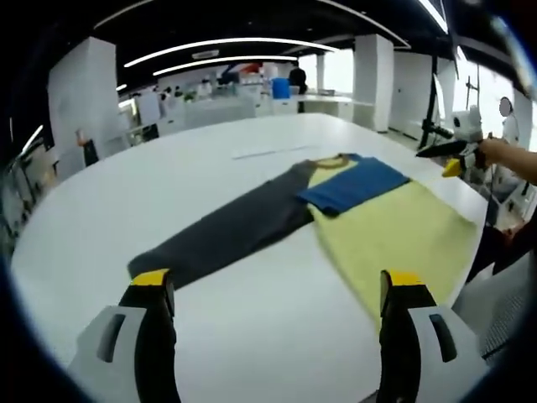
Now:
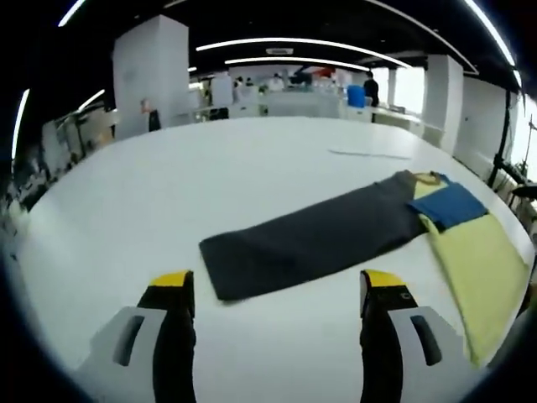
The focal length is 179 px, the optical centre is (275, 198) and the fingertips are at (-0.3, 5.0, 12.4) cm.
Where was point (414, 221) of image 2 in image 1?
[299, 212]
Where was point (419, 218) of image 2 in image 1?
[306, 208]
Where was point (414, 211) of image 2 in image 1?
[302, 202]
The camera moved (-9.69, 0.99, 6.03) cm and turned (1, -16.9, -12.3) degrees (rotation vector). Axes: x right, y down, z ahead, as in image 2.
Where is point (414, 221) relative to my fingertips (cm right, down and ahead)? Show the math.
In image 1: (299, 212)
Lens distortion: too large to triangulate
Estimated depth ≈ 22.1 cm
Right of the camera ≈ 22.2 cm
Down from the camera ≈ 3.6 cm
Offset = (right, down, depth) - fingertips = (22.2, 3.6, 22.1) - (-0.3, 5.0, 12.4) = (22.5, -1.4, 9.7) cm
Between the fingers? no
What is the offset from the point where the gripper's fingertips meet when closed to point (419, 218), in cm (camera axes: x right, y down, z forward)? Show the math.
In image 1: (306, 208)
Lens distortion: too large to triangulate
Estimated depth ≈ 22.2 cm
Right of the camera ≈ 23.6 cm
Down from the camera ≈ 3.3 cm
Offset = (right, down, depth) - fingertips = (23.6, 3.3, 22.2) - (-0.3, 5.0, 12.4) = (23.9, -1.7, 9.8) cm
Between the fingers? no
